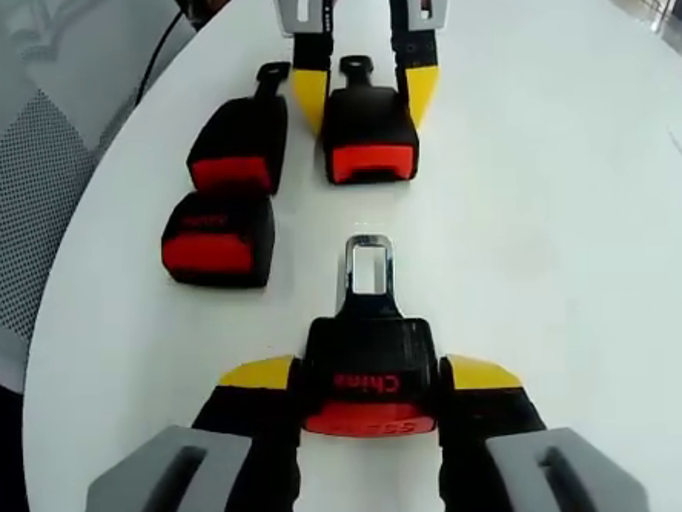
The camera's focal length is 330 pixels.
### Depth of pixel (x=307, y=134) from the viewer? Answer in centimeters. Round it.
21 cm

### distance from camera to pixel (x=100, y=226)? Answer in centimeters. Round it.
17 cm

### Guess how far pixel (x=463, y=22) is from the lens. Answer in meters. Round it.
0.32 m

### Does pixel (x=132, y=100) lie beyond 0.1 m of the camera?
yes

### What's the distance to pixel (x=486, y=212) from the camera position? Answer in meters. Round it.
0.17 m

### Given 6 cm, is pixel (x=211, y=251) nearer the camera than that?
no

